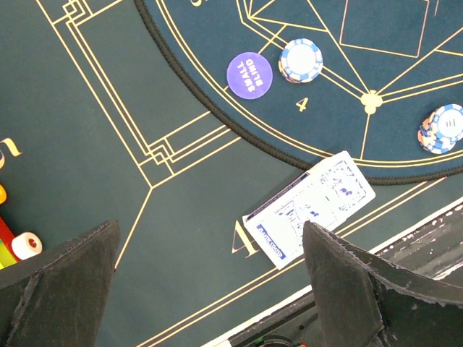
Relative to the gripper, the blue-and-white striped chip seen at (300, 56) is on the right.
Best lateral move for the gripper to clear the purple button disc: left.
